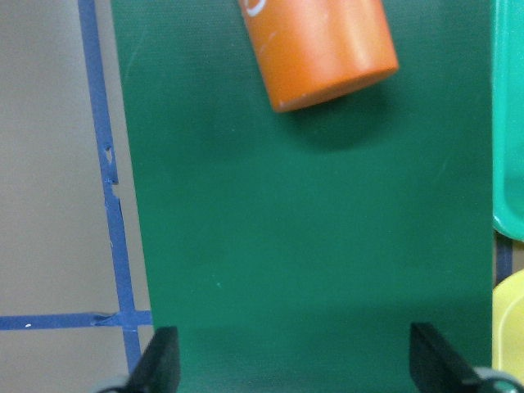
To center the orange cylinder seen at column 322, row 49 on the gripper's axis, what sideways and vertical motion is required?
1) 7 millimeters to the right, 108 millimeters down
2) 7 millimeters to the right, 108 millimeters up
2) 7 millimeters to the right, 108 millimeters up
